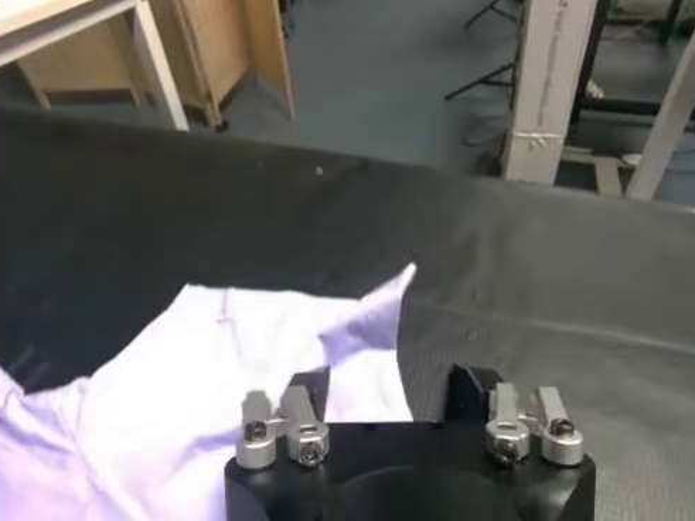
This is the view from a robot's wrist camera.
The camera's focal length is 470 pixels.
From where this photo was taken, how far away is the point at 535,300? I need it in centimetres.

I'd estimate 25.5 centimetres.

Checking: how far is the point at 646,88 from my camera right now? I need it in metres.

2.063 metres.

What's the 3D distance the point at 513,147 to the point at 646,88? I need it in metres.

Straight line: 1.532 metres.

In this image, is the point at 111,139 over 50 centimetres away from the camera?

No

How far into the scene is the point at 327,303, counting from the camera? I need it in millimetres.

265 millimetres.

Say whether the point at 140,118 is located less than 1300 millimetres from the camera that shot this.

No

